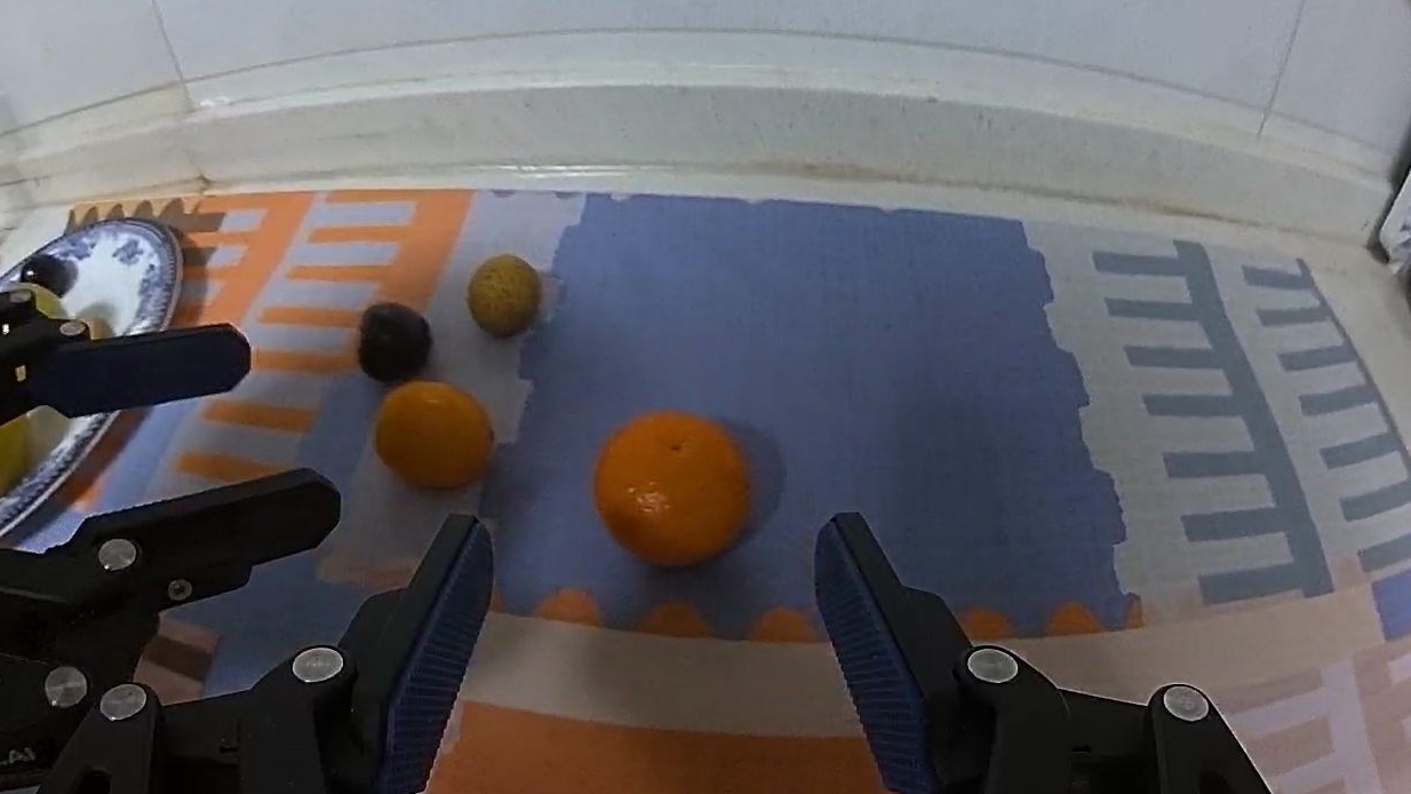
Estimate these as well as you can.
Test: the yellow fruit at pixel (x=505, y=286) width greater than 4.9 cm?
nope
Give an estimate of the distance between the yellow fruit at pixel (x=505, y=286) and the orange at pixel (x=671, y=482). Use a full sentence.
The Euclidean distance from the yellow fruit at pixel (x=505, y=286) to the orange at pixel (x=671, y=482) measures 10.3 cm.
How wide is the orange at pixel (x=671, y=482), so I know how far to open the claw? Use a full sentence.
The physical width of the orange at pixel (x=671, y=482) comes out to 3.9 cm.
